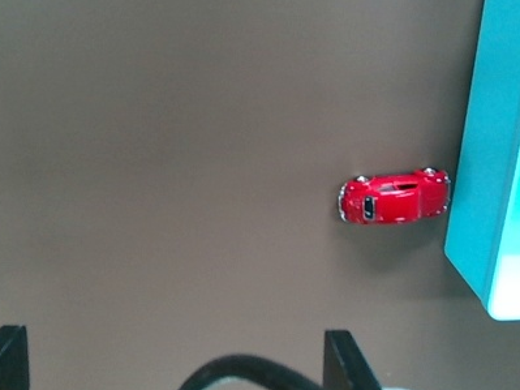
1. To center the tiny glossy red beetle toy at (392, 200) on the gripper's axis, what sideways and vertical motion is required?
Roughly 150 millimetres to the right and 0 millimetres up.
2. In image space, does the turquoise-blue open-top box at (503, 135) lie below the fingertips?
No.
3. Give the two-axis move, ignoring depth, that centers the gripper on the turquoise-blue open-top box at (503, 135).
The offset is 216 millimetres to the right and 52 millimetres up.
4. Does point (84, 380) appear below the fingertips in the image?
Yes.
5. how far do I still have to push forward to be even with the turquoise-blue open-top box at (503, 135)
Approximately 192 millimetres.
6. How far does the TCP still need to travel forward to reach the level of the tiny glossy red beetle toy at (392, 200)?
221 millimetres forward.
